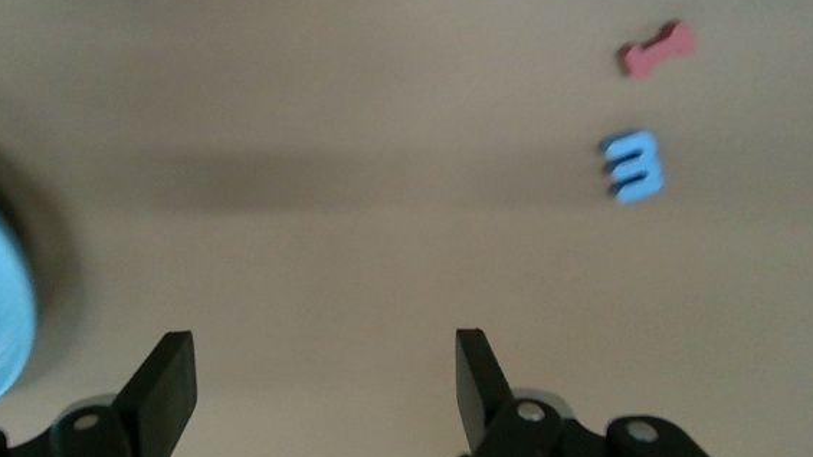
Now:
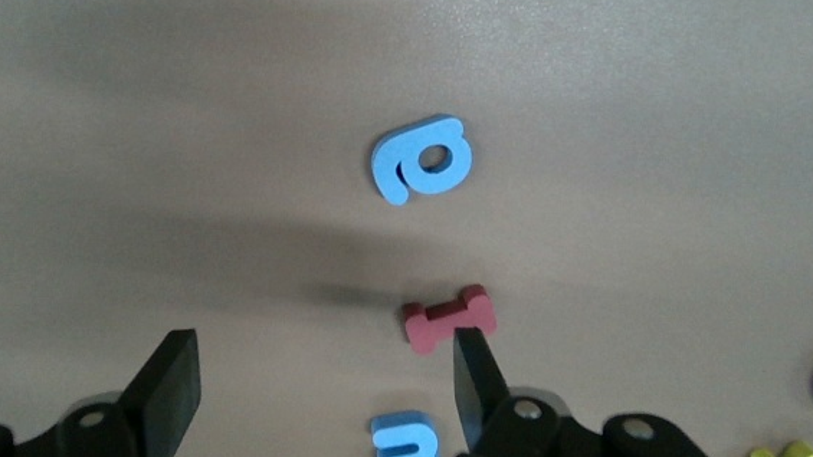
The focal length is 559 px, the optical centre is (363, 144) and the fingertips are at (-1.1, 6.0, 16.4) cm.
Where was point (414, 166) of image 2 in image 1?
out of view
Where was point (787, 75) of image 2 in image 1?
out of view
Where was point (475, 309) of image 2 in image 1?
[676, 36]
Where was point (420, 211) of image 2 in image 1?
out of view
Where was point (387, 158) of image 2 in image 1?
out of view
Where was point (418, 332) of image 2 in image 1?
[633, 63]
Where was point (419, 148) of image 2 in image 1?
out of view
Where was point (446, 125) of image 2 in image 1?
out of view
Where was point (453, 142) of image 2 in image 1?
out of view
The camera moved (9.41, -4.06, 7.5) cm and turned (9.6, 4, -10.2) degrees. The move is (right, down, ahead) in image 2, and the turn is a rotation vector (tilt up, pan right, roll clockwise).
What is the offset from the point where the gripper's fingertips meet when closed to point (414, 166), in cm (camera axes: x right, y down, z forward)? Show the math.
In image 1: out of view, so can't triangulate
Estimated depth ≈ 18.4 cm
Right of the camera = (x - centre x) * depth / focal length = (414 - 363) * 18.4 / 559 = 1.7 cm
Down from the camera = (y - centre y) * depth / focal length = (166 - 144) * 18.4 / 559 = 0.7 cm
Offset = (right, down, depth) - fingertips = (1.7, 0.7, 18.4) - (-1.1, 6.0, 16.4) = (2.8, -5.3, 2.0) cm
Between the fingers? no
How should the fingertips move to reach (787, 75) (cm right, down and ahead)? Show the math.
In image 1: out of view, so can't triangulate
Estimated depth ≈ 18.8 cm
Right of the camera ≈ 14.5 cm
Down from the camera ≈ -2.4 cm
Offset = (right, down, depth) - fingertips = (14.5, -2.4, 18.8) - (-1.1, 6.0, 16.4) = (15.6, -8.4, 2.4) cm
Between the fingers? no
